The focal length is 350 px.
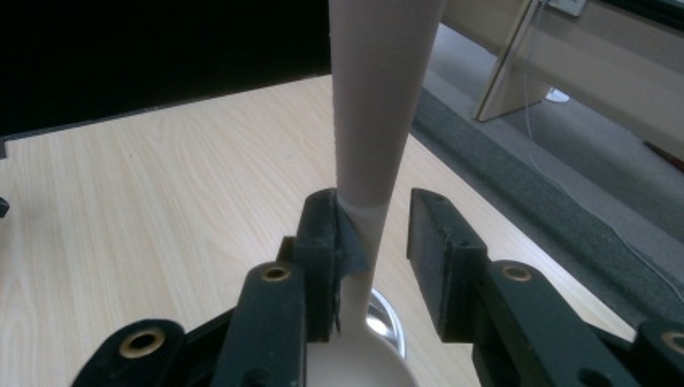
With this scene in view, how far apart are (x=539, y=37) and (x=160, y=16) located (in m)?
1.282

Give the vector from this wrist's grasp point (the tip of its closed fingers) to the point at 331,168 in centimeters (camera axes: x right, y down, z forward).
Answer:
(-2.2, -4.1, 37.5)

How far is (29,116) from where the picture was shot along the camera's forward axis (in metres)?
0.542

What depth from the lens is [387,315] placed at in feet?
1.139

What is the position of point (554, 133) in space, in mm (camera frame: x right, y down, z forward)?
(988, -279, 1619)

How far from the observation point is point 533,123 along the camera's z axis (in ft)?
5.433

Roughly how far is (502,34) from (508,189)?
601mm

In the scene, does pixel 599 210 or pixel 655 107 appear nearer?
pixel 655 107

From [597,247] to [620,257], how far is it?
0.072 meters

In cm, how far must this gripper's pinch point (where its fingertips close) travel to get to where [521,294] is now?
5.5

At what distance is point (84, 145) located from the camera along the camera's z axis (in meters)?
0.467

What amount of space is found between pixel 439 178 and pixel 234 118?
0.319 metres

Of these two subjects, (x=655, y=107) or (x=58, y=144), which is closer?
(x=58, y=144)

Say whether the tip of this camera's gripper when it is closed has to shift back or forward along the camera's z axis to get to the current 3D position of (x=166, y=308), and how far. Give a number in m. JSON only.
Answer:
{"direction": "forward", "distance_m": 0.223}

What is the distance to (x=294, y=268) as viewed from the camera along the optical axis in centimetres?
7.1

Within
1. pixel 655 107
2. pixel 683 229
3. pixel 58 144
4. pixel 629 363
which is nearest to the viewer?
pixel 629 363

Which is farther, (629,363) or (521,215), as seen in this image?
(521,215)

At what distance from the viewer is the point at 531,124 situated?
1640mm

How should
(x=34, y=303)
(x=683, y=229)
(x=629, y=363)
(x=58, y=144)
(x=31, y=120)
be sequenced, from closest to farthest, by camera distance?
(x=629, y=363) < (x=34, y=303) < (x=58, y=144) < (x=31, y=120) < (x=683, y=229)

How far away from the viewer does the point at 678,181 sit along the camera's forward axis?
147.3 centimetres

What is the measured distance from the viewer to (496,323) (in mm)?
65

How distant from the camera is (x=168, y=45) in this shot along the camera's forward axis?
578 mm

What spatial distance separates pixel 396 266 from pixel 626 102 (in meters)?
1.216

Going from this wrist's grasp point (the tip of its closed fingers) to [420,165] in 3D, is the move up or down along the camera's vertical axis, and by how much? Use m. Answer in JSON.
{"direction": "up", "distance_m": 0.047}

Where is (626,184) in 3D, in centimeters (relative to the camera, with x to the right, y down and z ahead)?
(116.7, -3.5, 142.3)

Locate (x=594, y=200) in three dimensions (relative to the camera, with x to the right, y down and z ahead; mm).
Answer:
(975, 29, 1342)

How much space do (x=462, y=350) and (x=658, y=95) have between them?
48.06 inches
